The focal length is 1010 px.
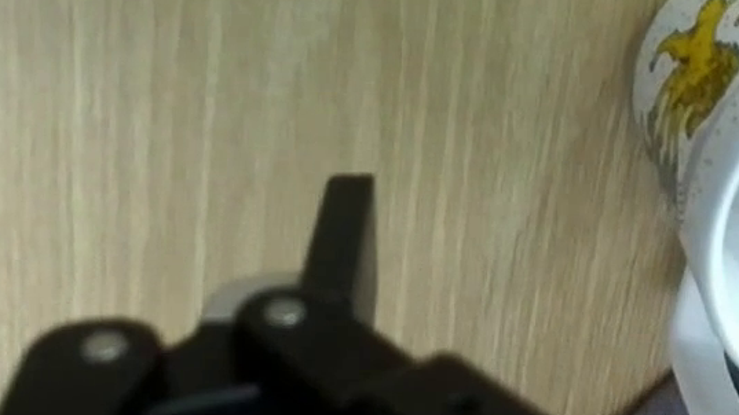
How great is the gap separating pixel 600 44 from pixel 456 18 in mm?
40

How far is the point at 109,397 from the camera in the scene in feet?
0.34

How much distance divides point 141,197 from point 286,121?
0.145 feet

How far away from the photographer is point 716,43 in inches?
8.24

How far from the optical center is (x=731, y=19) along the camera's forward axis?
0.21m

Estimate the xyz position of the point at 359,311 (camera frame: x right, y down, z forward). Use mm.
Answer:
(-1, 13, 133)

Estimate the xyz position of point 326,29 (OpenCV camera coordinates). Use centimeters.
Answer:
(-1.1, -4.6, 25.6)

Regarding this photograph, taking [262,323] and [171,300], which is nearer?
[262,323]

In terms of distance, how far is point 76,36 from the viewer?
254 millimetres

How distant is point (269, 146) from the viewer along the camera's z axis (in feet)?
0.89

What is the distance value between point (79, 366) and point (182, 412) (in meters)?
0.01

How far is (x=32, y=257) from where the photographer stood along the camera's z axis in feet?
0.93

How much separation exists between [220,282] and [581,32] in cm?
12.1

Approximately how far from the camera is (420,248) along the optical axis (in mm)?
288

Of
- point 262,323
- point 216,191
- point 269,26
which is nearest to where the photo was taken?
point 262,323

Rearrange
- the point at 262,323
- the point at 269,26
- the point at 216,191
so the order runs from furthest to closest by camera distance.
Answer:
the point at 216,191, the point at 269,26, the point at 262,323

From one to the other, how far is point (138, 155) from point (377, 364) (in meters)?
0.18

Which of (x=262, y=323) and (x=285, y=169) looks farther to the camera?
(x=285, y=169)

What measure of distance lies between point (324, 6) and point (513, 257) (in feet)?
0.30

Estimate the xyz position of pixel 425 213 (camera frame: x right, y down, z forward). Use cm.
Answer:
(1.6, 0.1, 28.3)

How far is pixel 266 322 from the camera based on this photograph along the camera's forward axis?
115 mm

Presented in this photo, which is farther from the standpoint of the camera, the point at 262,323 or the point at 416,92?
the point at 416,92

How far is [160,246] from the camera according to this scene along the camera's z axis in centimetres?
28.4
